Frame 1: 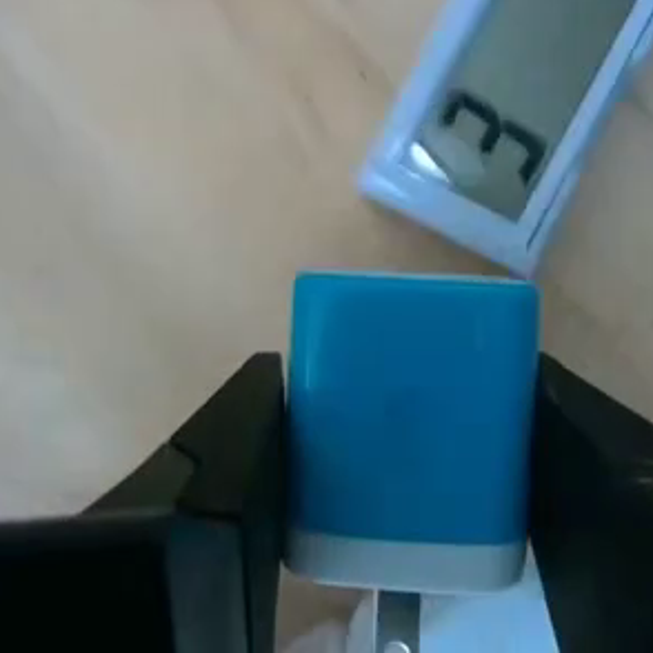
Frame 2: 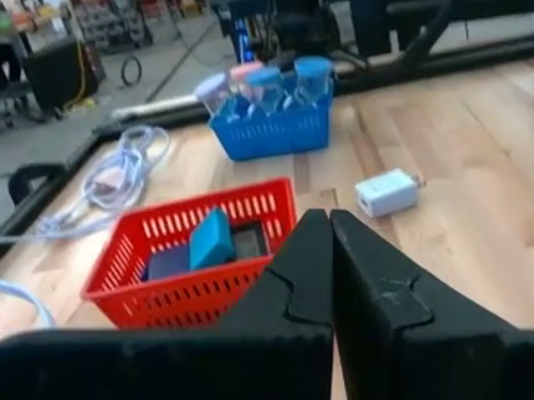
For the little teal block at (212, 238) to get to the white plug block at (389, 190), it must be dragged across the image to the right.
